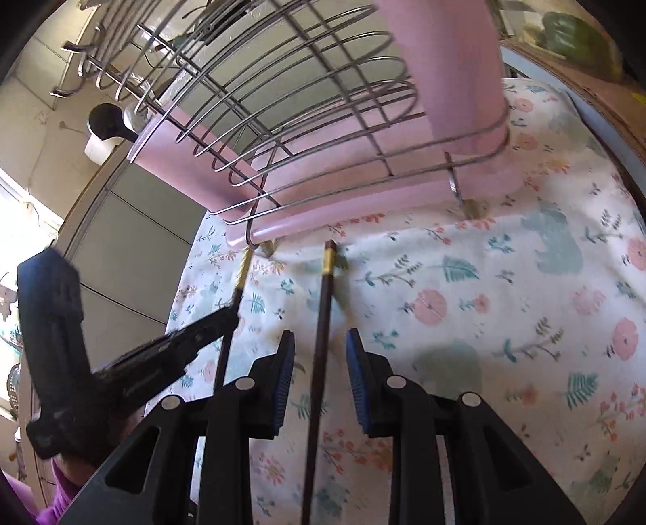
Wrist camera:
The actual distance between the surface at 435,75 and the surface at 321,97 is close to 83.9 centimetres.
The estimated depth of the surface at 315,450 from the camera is 12.6 centimetres.
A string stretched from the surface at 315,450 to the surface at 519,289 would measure 15.5 centimetres.
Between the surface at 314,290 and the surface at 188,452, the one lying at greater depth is the surface at 314,290.
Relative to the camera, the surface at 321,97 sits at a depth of 72.4 centimetres.
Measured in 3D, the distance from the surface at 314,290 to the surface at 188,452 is 14.4 centimetres.
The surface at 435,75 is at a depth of 7.9 centimetres.
